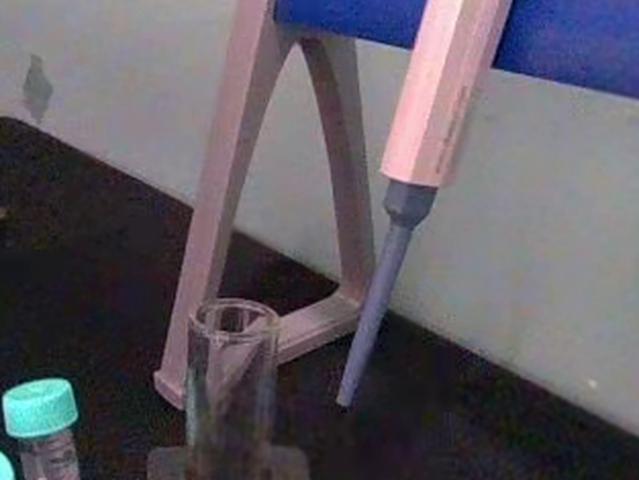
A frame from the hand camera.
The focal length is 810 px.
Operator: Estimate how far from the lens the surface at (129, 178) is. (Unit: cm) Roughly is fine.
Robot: 73 centimeters
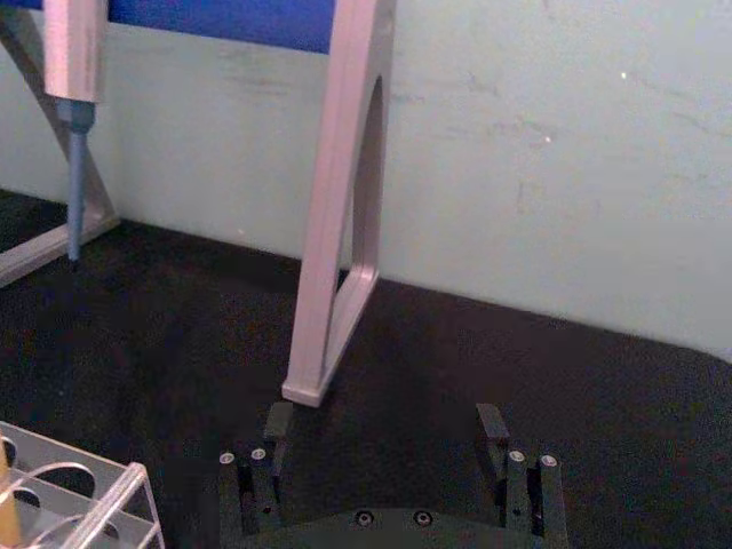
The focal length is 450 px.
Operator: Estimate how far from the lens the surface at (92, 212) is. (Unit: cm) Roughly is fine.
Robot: 45 centimeters
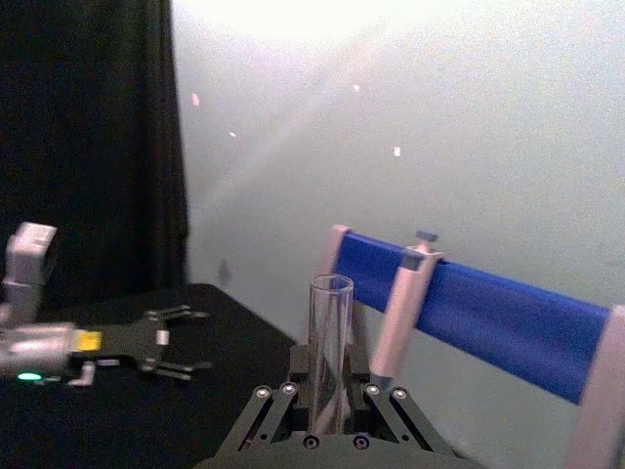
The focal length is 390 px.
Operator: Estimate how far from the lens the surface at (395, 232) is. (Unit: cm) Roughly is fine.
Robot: 52 centimeters
